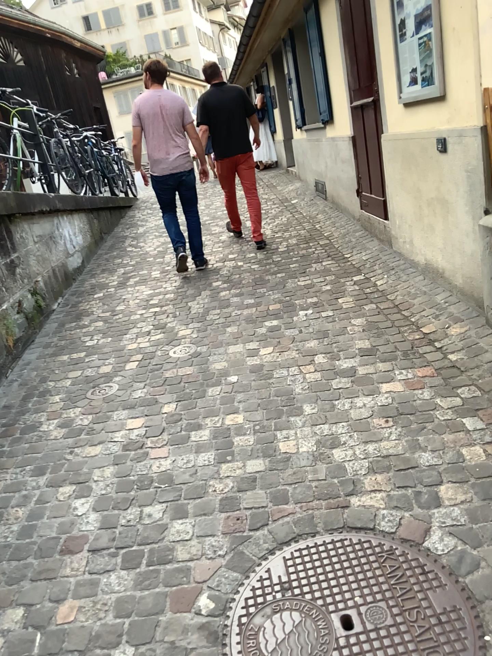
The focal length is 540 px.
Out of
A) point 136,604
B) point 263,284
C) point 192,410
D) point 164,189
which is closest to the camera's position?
point 136,604

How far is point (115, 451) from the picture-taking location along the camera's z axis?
2.60 metres

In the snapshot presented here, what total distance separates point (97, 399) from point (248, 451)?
1109 mm

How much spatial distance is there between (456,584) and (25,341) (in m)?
3.50

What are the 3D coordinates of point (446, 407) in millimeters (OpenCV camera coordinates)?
(905, 370, 2479)

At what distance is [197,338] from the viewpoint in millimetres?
3697

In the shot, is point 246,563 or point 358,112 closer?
point 246,563

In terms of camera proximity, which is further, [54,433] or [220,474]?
[54,433]

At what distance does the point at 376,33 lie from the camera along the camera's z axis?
13.1ft

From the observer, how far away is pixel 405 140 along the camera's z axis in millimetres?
3748

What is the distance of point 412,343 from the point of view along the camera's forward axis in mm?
3084

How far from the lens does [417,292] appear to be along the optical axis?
3.72 metres

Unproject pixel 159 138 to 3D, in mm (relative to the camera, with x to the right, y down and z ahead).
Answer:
(-779, -1661, 4820)

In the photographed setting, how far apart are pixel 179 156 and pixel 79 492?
10.9 ft

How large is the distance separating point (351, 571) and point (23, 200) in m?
3.97

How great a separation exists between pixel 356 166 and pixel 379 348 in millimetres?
2468

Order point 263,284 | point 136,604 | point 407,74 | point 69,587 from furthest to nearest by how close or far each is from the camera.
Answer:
point 263,284 → point 407,74 → point 69,587 → point 136,604

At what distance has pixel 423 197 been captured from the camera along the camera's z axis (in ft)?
11.9

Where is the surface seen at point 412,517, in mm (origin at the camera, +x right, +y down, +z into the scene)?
(579, 670, 1906)

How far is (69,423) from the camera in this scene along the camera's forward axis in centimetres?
293

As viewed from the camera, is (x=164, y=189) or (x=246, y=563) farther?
(x=164, y=189)

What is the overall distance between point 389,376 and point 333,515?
1017mm

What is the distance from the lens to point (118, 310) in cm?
448
